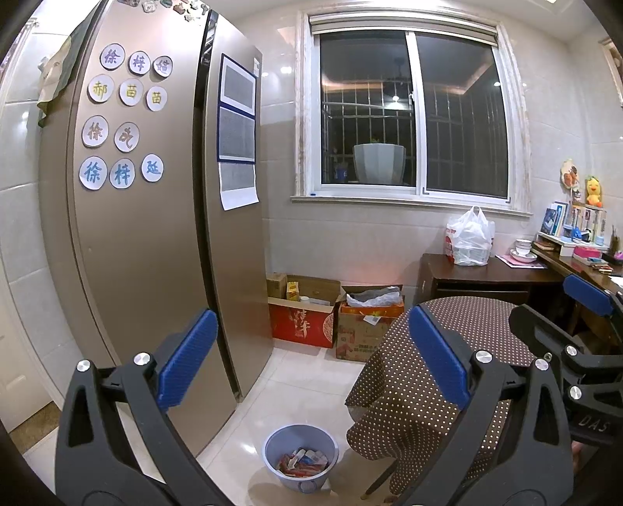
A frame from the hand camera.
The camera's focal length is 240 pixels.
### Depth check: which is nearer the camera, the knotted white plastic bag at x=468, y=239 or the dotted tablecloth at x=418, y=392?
The dotted tablecloth

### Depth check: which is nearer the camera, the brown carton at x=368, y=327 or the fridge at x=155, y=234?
The fridge

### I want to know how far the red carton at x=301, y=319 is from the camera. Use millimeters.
1444 millimeters

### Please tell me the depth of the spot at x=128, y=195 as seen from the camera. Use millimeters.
448 millimeters

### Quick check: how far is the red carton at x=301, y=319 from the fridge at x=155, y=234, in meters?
1.090 meters

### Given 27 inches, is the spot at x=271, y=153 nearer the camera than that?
No

